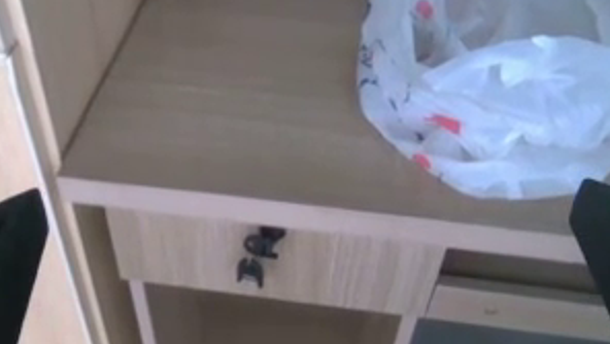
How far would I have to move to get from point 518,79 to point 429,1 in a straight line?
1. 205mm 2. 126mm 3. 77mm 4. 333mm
1.
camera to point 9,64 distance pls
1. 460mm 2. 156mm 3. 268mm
1.
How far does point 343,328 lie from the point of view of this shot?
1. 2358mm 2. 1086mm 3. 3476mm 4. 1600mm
2.
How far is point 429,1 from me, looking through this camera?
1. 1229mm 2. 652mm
2.
